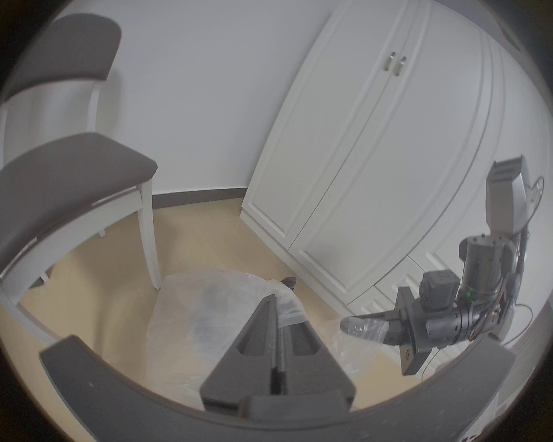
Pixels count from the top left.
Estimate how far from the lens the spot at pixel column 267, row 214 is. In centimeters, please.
Roughly 80.0 centimeters.
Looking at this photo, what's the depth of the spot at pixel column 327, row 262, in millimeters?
The camera is 638 millimeters from the spot at pixel column 327, row 262.
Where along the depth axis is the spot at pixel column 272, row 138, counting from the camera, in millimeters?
It's about 687 millimeters away.
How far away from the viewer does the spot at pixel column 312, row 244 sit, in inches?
About 26.3 inches from the camera.
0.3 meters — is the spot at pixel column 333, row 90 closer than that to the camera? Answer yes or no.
No
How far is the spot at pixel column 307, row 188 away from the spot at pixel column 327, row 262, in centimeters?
About 34.2 centimeters apart.
